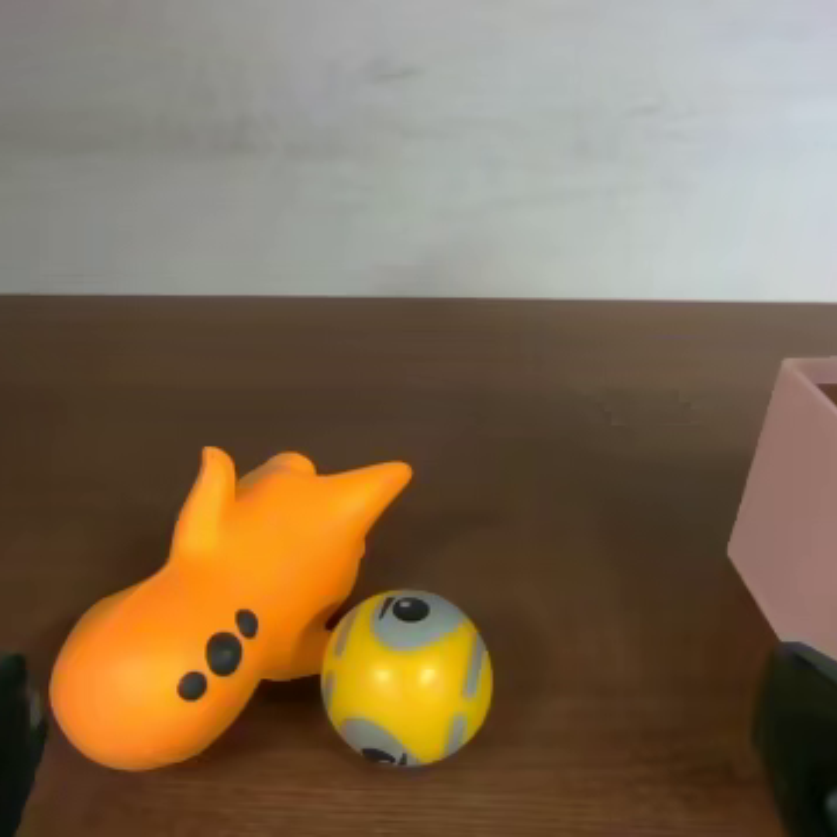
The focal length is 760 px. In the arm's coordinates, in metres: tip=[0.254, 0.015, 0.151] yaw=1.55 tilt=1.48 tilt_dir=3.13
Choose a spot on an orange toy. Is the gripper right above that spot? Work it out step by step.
Orange toy: at (229, 614)
Where the gripper would land: below the picture
Offset right in the picture ≈ -0.061 m
Offset up in the picture ≈ 0.120 m
Picture right, in the arm's axes = (cos(yaw), sin(yaw)) = (cos(1.55), sin(1.55)) = (0.021, 1.000)
Picture up, in the arm's axes = (-sin(yaw), cos(yaw)) = (-1.000, 0.021)
Move = offset right × picture right + offset up × picture up = -0.061 × (0.021, 1.000) + 0.120 × (-1.000, 0.021) = (-0.121, -0.058) m
Goal = tip + move = (0.254, 0.015) + (-0.121, -0.058) = (0.133, -0.043) m
Distance to move = √((-0.121)² + (-0.058)²) = 0.134 m
Lined up (within 0.02 m)? 0.134 ≥ 0.02, so no
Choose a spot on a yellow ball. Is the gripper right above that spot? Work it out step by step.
Yellow ball: at (403, 677)
Where the gripper would land: below the picture
Offset right in the picture ≈ -0.001 m
Offset up in the picture ≈ 0.095 m
Picture right, in the arm's axes = (cos(yaw), sin(yaw)) = (cos(1.55), sin(1.55)) = (0.021, 1.000)
Picture up, in the arm's axes = (-sin(yaw), cos(yaw)) = (-1.000, 0.021)
Move = offset right × picture right + offset up × picture up = -0.001 × (0.021, 1.000) + 0.095 × (-1.000, 0.021) = (-0.095, 0.001) m
Goal = tip + move = (0.254, 0.015) + (-0.095, 0.001) = (0.159, 0.016) m
Distance to move = √((-0.095)² + 0.001²) = 0.095 m
Lined up (within 0.02 m)? 0.095 ≥ 0.02, so no
